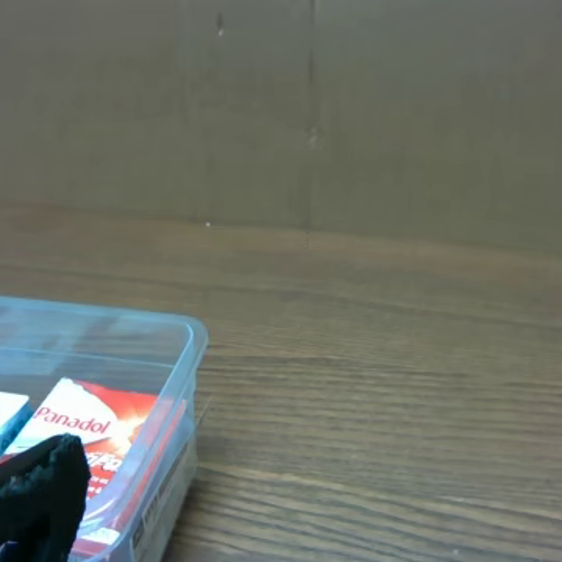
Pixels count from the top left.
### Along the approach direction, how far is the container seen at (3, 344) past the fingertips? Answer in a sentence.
The axial distance from the jaws to the container seen at (3, 344) is 18.3 centimeters.

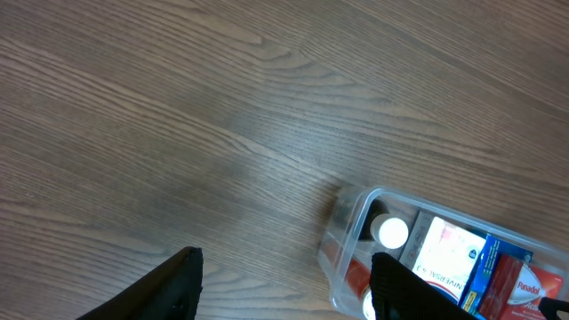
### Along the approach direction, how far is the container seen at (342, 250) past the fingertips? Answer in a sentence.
The axial distance from the jaws to the container seen at (342, 250) is 14.6 centimeters.

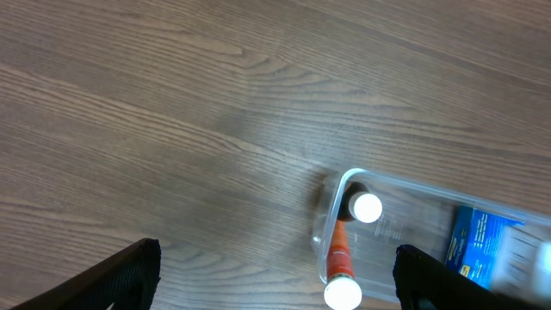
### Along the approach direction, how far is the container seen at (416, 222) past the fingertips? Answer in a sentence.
The axial distance from the jaws to the container seen at (416, 222) is 25.2 centimeters.

